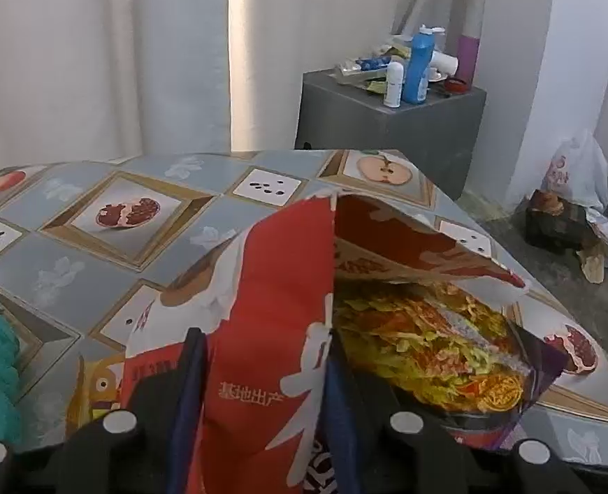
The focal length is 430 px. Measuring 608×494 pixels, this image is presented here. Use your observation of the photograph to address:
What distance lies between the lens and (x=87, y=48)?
878 mm

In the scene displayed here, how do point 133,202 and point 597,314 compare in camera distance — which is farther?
point 597,314

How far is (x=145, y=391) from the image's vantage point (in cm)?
8.1

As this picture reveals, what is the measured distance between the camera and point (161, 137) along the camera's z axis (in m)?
1.093

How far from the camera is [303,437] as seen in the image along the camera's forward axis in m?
0.097

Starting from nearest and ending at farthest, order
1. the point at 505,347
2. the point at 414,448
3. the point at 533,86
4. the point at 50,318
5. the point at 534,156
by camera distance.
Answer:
the point at 414,448, the point at 505,347, the point at 50,318, the point at 533,86, the point at 534,156

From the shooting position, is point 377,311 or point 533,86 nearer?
point 377,311

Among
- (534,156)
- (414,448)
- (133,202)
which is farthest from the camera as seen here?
(534,156)

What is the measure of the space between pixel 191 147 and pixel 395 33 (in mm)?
787

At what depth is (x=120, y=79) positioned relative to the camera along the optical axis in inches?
38.92

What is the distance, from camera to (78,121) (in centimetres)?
97.2

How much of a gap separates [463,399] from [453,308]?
0.143 feet

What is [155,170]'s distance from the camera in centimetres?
48.7

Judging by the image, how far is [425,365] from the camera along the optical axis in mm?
173

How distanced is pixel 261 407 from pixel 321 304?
0.029 metres

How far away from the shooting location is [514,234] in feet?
4.347

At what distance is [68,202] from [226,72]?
0.735 m

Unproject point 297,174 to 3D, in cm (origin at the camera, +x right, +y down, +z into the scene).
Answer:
(-0.7, -8.4, 49.5)

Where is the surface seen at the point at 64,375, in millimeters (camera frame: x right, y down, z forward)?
(-157, 88, 246)

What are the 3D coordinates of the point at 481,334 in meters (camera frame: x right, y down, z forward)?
(0.083, 0.040, 0.185)

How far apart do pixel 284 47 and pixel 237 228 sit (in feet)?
2.642

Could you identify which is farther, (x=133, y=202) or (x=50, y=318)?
(x=133, y=202)

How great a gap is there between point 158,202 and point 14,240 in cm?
15.7
